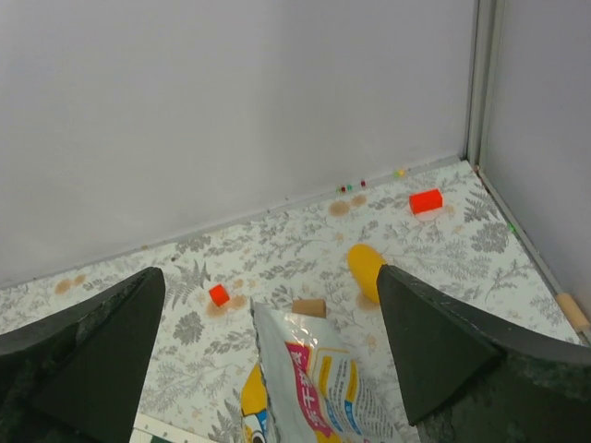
Going by depth from the camera, is the spot at 383,151 the nearer one relative to the spot at 234,418?
no
What's the as-the-crow-flies distance from the spot at 193,53 to the spot at 467,123, in mm?
~492mm
Straight-line distance, the spot at 199,64 to the spot at 234,418, in mm?
~521mm
Seen from the camera, which is farther off, the spot at 199,64 or the spot at 130,343?
the spot at 199,64
What's the distance between the spot at 154,293 and the spot at 130,343, in mm?
~25mm
i need the depth for the spot at 467,123
Use mm.
~739mm
